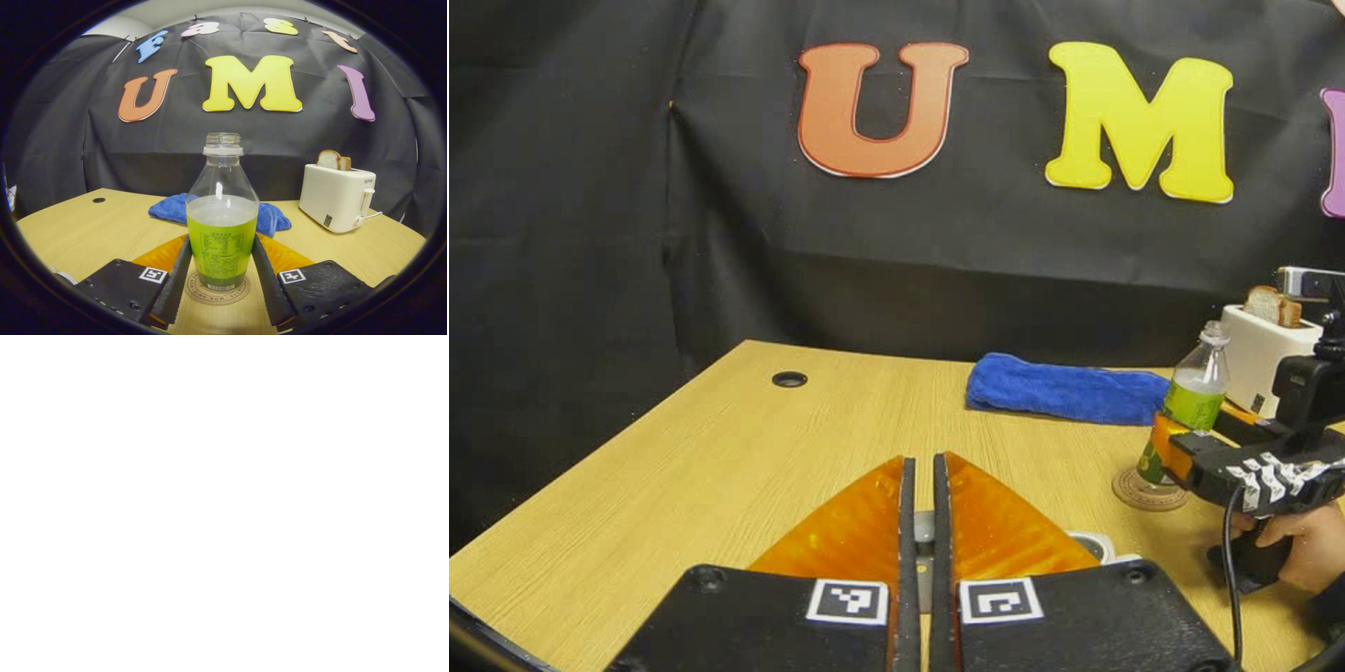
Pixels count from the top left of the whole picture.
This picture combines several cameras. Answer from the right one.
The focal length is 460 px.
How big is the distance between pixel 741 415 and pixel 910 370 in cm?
27.9

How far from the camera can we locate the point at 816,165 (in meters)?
0.691

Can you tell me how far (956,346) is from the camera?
2.365 feet

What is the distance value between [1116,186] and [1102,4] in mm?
388

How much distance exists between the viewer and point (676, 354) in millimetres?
824

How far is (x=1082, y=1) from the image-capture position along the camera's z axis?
19.96 inches

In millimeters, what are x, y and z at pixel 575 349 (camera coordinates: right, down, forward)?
(-573, 48, 650)

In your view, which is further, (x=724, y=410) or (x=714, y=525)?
(x=724, y=410)

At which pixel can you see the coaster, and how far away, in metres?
[1143,489], 0.373 metres

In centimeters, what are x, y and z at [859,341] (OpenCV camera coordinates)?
(-6.3, 1.0, 75.5)

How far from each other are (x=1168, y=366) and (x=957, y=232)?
1.468 feet

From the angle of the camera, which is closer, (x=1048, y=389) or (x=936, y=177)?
(x=1048, y=389)

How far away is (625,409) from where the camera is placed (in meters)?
0.750

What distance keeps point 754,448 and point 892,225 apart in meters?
0.431

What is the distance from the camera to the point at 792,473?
42.2 centimetres

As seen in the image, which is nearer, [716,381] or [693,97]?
[716,381]

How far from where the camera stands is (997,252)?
65.2 centimetres

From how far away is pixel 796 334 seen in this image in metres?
0.794
